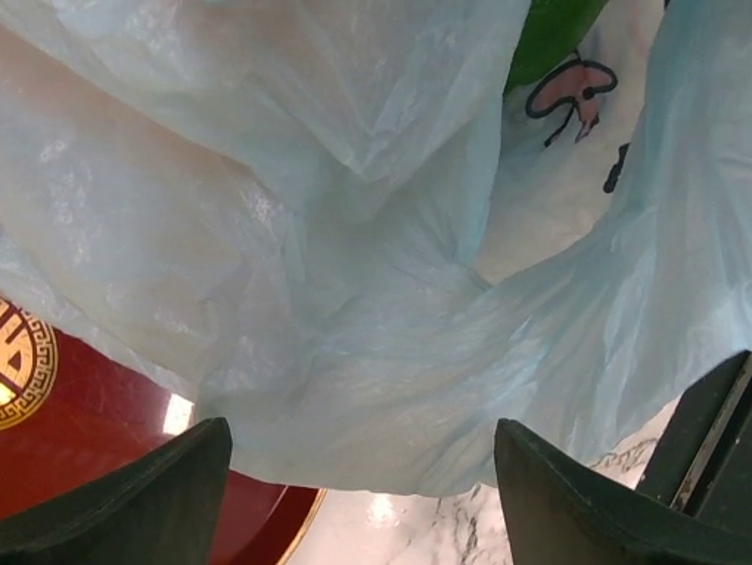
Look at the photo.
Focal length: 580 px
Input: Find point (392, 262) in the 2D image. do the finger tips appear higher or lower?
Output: lower
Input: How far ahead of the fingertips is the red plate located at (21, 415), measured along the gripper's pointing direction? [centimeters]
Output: about 5.2 cm
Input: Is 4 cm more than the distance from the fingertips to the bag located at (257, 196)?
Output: no
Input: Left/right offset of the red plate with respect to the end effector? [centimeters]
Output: 14.2 cm to the left
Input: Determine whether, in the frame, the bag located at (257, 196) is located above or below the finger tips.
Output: above
